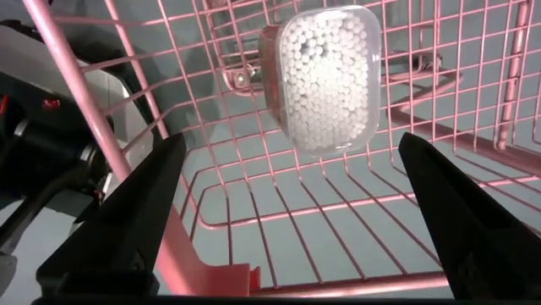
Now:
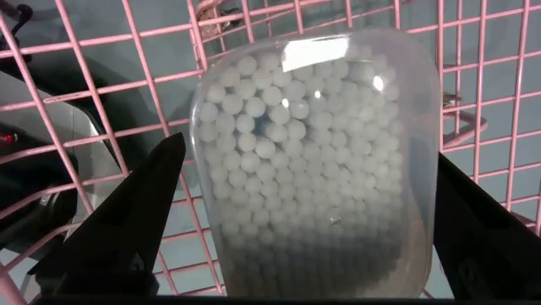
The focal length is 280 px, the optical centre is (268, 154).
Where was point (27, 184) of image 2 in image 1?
[67, 145]
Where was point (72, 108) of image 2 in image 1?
[107, 74]
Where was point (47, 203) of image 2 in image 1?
[85, 162]
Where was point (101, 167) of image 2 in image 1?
[132, 127]
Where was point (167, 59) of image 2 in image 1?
[180, 30]
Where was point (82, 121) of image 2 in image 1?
[116, 87]
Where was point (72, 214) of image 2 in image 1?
[104, 172]
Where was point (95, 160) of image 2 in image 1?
[127, 121]
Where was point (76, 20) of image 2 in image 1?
out of view
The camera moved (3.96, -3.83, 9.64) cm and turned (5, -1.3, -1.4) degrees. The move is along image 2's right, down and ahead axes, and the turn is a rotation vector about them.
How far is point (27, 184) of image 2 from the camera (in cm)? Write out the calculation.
Same point in image 1: (67, 145)
Lens distortion: small
Corrected for the turn = (67, 145) rotated by (-5, 1.3, 1.4) degrees = (76, 165)
Disparity in x = 76 - 27 = 49 px
Pixels from centre = 76 - 268 = -192 px
Depth = (focal length * move right - pixels from centre * move ahead) / disparity = (280 * 3.96 - (-192) * 9.64) / 49 = (1108.8 - (-1850.88)) / 49 = 2959.68 / 49 = 60.4 cm
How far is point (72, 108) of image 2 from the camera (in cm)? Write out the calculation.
Same point in image 1: (107, 74)
Lens distortion: small
Corrected for the turn = (107, 74) rotated by (-5, 1.3, 1.4) degrees = (120, 97)
Disparity in x = 120 - 72 = 48 px
Pixels from centre = 120 - 268 = -148 px
Depth = (focal length * move right - pixels from centre * move ahead) / disparity = (280 * 3.96 - (-148) * 9.64) / 48 = (1108.8 - (-1426.72)) / 48 = 2535.52 / 48 = 52.8 cm
